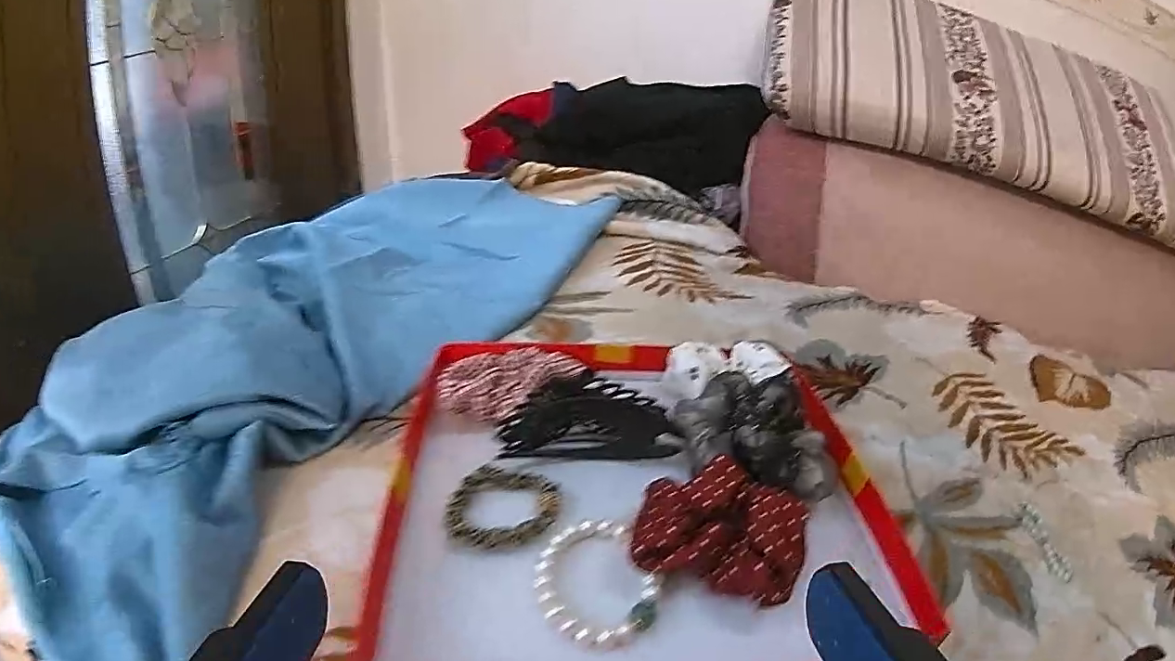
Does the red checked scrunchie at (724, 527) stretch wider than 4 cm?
yes
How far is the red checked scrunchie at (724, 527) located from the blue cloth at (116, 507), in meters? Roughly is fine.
about 0.34 m
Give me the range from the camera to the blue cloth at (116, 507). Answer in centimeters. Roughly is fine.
about 26 cm
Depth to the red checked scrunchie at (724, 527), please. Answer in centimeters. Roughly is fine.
about 26 cm
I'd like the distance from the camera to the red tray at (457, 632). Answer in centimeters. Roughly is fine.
about 24 cm
